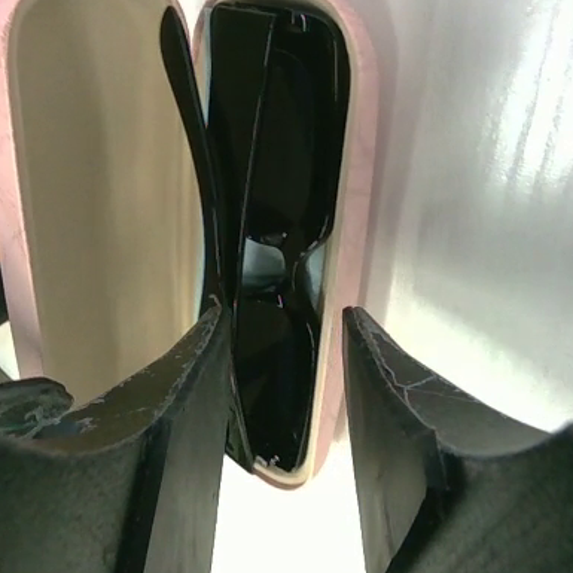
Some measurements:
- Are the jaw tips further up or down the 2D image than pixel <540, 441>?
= up
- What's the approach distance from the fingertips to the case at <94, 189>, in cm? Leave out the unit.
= 2.7
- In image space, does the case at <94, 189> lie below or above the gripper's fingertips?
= above
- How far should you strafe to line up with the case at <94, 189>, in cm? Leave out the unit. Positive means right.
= -5.0
